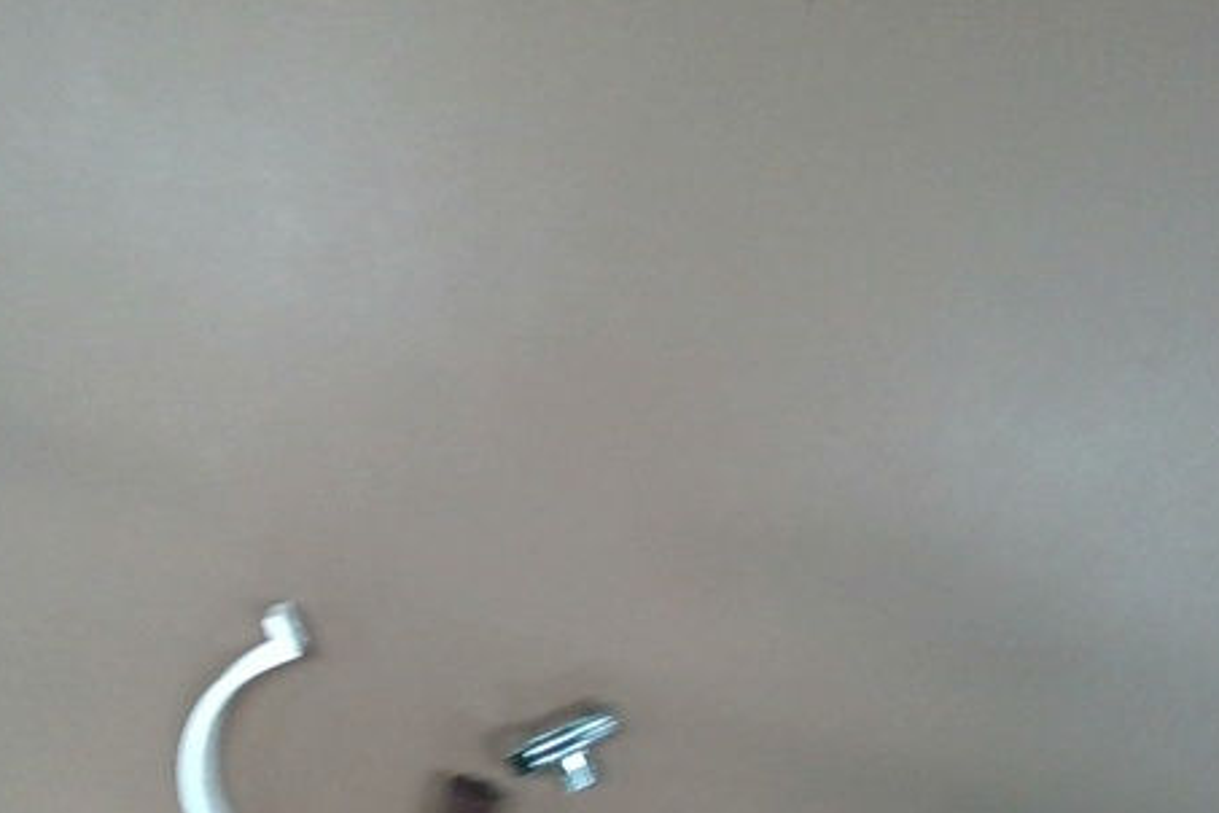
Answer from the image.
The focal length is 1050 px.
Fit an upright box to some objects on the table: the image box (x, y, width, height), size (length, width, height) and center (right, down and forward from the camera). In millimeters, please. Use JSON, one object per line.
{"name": "silver metal T-shaped part", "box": [503, 703, 119, 91], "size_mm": [50, 48, 19], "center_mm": [-25, 178, 546]}

